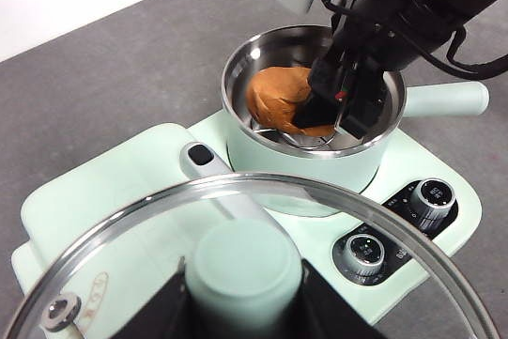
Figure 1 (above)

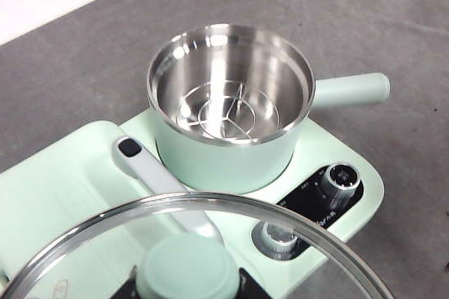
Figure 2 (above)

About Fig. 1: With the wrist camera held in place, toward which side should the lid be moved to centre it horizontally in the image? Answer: right
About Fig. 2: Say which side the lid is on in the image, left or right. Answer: right
